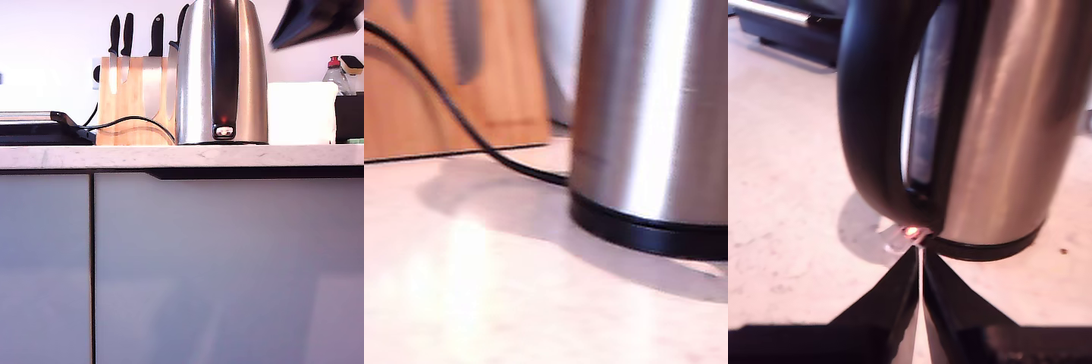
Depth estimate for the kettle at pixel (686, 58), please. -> Roughly 364 millimeters.
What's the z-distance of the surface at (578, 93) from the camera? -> Roughly 432 millimeters.
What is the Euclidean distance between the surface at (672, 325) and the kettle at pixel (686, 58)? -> Roughly 141 millimeters.
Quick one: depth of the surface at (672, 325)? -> Roughly 309 millimeters.
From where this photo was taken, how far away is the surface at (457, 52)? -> Roughly 606 millimeters.
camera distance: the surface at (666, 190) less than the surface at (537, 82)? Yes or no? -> Yes.
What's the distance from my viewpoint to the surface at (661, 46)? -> Roughly 369 millimeters.
